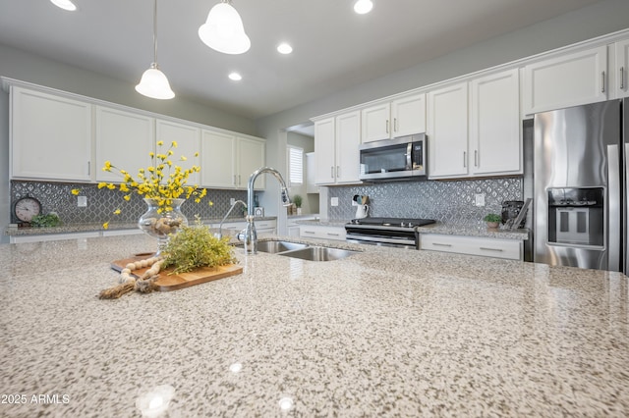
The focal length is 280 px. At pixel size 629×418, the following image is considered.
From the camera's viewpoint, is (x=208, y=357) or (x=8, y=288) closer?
(x=208, y=357)

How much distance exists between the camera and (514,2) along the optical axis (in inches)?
85.8

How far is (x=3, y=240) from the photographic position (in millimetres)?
2656

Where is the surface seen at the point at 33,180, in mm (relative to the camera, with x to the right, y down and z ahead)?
(-2687, -278, 2643)

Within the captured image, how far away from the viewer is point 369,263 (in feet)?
3.76

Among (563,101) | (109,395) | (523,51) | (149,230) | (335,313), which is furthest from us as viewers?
(523,51)

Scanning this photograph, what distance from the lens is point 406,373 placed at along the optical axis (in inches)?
16.2

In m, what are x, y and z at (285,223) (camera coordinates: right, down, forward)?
(-0.49, 0.24, 4.69)

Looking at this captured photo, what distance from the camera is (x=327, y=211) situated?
4117mm

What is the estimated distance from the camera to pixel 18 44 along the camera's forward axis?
2.69 m

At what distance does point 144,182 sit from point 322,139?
2815 mm

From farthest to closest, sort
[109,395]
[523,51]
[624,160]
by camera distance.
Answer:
[523,51], [624,160], [109,395]

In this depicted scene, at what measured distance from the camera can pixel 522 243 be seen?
7.07 feet

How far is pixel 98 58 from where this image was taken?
2.94m

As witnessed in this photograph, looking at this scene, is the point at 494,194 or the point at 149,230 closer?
the point at 149,230

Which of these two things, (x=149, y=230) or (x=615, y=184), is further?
(x=615, y=184)

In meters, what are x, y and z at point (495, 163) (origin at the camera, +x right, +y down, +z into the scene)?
(1.62, -0.41, 2.46)

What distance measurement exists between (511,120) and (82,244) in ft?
10.9

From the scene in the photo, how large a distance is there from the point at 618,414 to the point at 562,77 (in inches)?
107

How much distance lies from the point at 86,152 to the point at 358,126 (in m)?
3.02

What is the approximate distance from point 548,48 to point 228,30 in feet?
8.93

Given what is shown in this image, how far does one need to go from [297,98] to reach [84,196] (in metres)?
3.01

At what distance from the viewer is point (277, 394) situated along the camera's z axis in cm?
37
